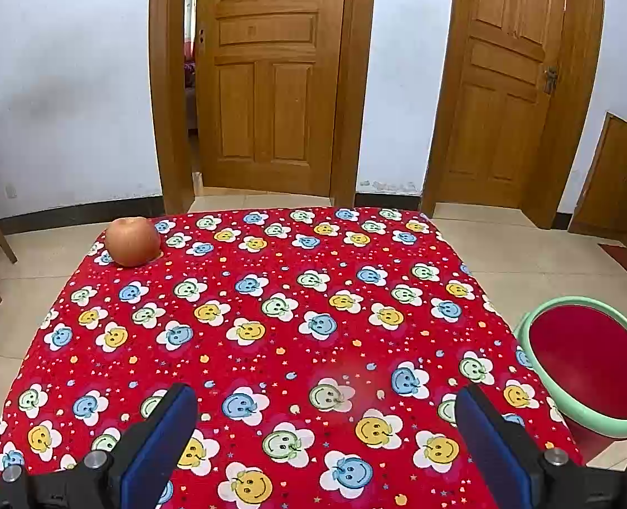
Kindly provide the distance between the red smiley-face tablecloth at (x=277, y=346) and the apple at (x=132, y=241).
=> 0.24 m
Depth reading at point (x=126, y=45)?
=> 1.17 m
Which is further off, the apple at (x=132, y=241) or the red smiley-face tablecloth at (x=277, y=346)?
=> the apple
What is the distance between the camera and point (x=603, y=174)?
=> 1.60 m
Determine whether point (x=565, y=135) is positioned farther from the camera than point (x=443, y=279). Reply YES or NO.
=> YES
How much distance separates the camera from point (x=132, y=133)?
=> 1.42 m
